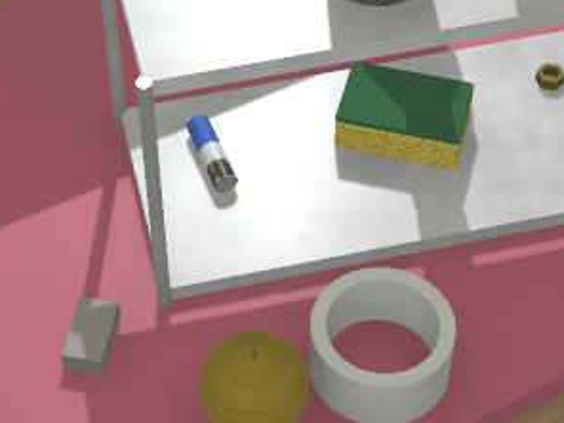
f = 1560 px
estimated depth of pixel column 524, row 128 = 120.0 cm.
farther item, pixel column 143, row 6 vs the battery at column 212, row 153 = The battery at column 212, row 153.
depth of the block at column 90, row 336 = 107.5 cm.
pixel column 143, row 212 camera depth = 115.9 cm.
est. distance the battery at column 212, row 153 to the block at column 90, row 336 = 17.5 cm.
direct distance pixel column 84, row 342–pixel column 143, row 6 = 24.3 cm.
